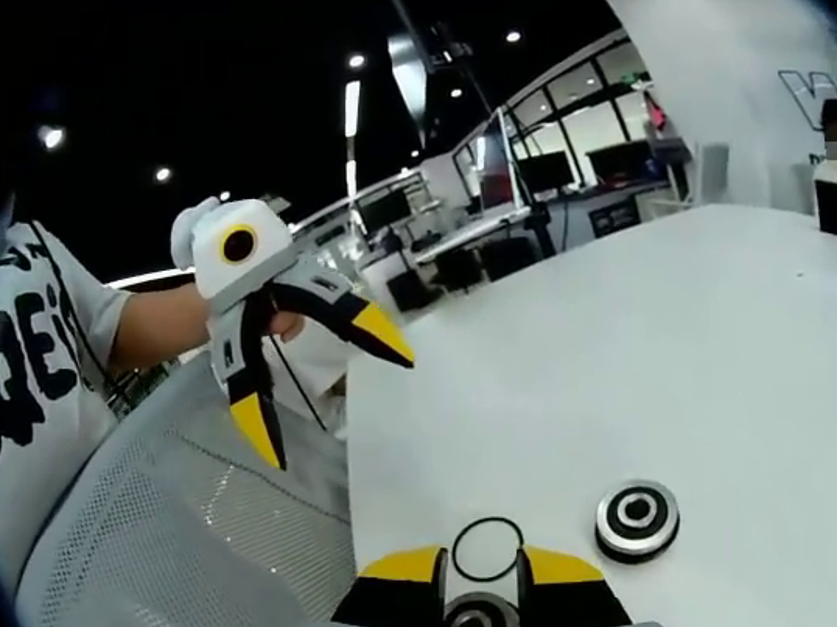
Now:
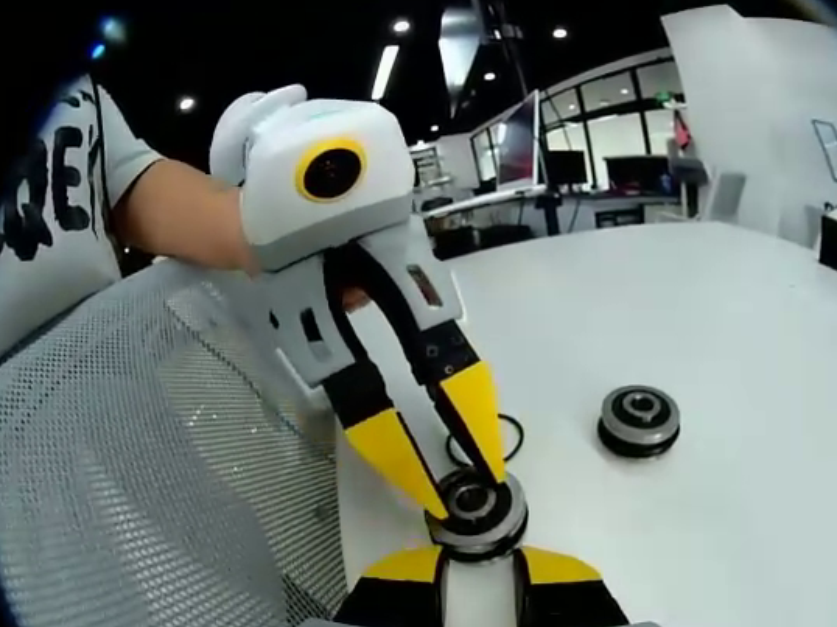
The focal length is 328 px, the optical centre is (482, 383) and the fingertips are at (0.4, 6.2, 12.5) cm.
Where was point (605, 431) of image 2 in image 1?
[603, 544]
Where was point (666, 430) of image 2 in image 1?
[665, 531]
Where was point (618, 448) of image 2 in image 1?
[618, 557]
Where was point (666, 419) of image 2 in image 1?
[664, 521]
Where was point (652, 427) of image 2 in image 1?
[650, 534]
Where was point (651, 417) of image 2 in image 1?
[648, 523]
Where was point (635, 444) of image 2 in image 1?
[634, 554]
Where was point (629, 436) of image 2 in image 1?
[627, 548]
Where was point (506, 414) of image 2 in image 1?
[507, 517]
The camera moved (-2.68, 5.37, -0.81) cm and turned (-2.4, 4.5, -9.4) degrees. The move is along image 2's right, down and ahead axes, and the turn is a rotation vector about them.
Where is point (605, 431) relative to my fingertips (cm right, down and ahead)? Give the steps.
Match in image 1: (603, 544)
Lens distortion: too large to triangulate
Estimated depth ≈ 15.2 cm
Right of the camera ≈ 6.0 cm
Down from the camera ≈ 2.4 cm
From the fingertips = (right, down, depth) - fingertips = (6.0, 2.4, 15.2) - (0.4, 6.2, 12.5) = (5.6, -3.8, 2.7) cm
Is that point where the fingertips would close? no
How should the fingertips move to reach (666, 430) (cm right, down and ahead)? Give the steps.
Match in image 1: (665, 531)
Lens distortion: too large to triangulate
Estimated depth ≈ 13.7 cm
Right of the camera ≈ 8.7 cm
Down from the camera ≈ 2.2 cm
From the fingertips = (right, down, depth) - fingertips = (8.7, 2.2, 13.7) - (0.4, 6.2, 12.5) = (8.3, -4.0, 1.2) cm
Is that point where the fingertips would close? no
